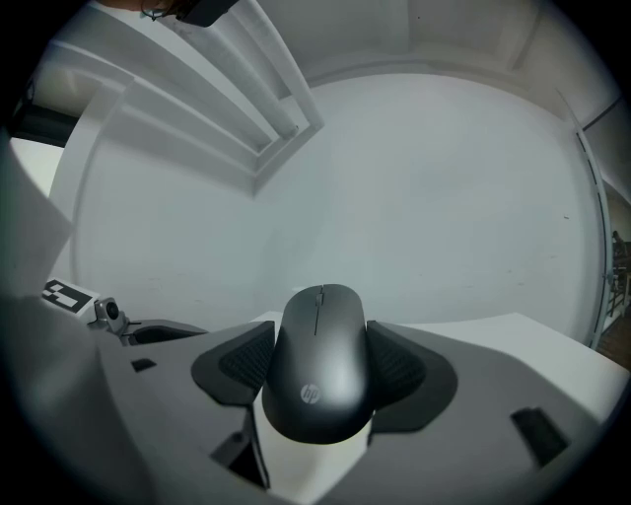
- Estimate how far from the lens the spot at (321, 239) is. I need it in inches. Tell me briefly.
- That's 32.5 inches.
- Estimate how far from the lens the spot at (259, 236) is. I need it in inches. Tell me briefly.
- That's 39.0 inches.
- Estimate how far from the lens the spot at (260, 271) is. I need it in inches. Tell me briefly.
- That's 38.6 inches.
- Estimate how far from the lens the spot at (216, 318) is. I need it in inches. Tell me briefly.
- That's 28.1 inches.
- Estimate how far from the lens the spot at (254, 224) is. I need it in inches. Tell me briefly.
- That's 39.7 inches.
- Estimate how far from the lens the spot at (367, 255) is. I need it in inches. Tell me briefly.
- That's 29.0 inches.
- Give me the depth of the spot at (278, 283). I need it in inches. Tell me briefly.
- Around 36.4 inches.
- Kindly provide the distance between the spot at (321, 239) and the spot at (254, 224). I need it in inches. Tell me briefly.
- 20.6 inches or so.
